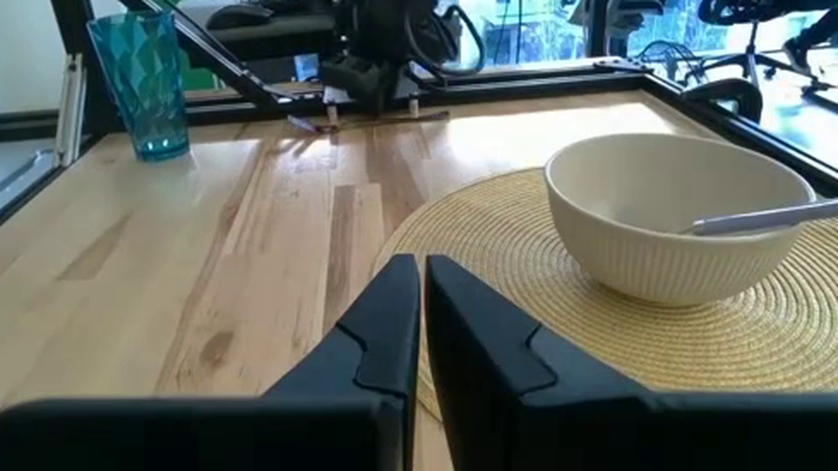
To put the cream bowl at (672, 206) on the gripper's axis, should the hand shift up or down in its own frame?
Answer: Down.
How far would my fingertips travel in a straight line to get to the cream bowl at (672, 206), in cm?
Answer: 35.8 cm.
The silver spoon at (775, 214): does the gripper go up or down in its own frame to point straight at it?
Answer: Down.
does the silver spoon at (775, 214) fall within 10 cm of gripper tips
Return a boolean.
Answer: False
